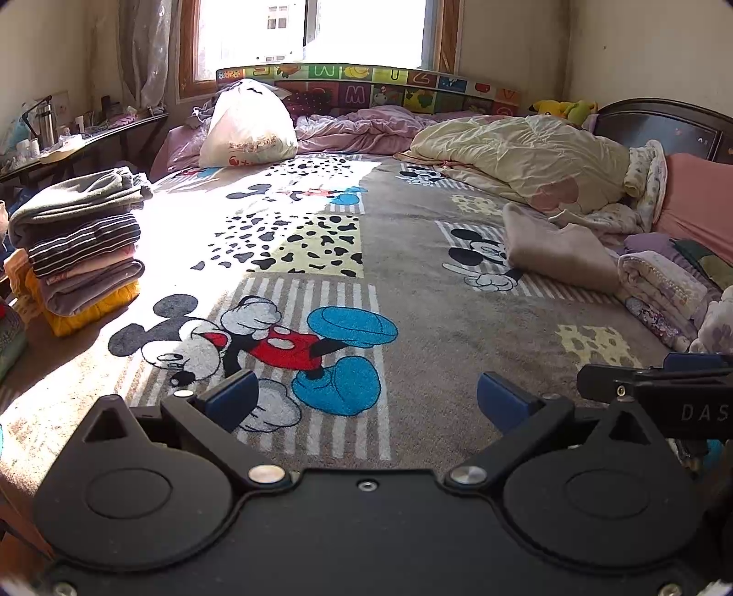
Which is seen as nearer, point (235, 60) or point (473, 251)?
point (473, 251)

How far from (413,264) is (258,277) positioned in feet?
0.89

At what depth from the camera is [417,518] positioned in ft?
0.17

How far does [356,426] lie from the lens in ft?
1.08

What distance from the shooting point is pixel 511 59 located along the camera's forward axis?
150.9cm

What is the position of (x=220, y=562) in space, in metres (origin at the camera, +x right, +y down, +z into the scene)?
(-0.023, 0.042, 0.037)

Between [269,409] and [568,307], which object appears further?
[568,307]

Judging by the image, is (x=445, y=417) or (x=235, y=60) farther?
(x=235, y=60)

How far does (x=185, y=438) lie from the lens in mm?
73

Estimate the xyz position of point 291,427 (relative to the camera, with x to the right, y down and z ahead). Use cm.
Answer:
(-7.8, 13.3, 32.1)

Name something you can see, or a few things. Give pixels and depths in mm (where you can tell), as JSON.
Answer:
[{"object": "white plastic bag", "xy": [248, 126], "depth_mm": 1142}, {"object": "cartoon-print blanket", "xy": [412, 294], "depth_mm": 530}, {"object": "cluttered side table", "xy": [69, 142]}, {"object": "beige folded garment", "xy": [557, 250], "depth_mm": 596}, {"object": "cream quilt", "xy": [527, 151], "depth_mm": 956}]

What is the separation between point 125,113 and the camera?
1363mm

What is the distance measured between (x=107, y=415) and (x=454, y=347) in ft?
1.34

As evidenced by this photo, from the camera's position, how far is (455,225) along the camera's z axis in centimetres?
77.1

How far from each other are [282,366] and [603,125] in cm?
174.6

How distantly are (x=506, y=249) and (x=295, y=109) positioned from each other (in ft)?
4.21

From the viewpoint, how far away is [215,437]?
2.80 inches

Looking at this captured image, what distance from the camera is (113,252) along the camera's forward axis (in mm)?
417
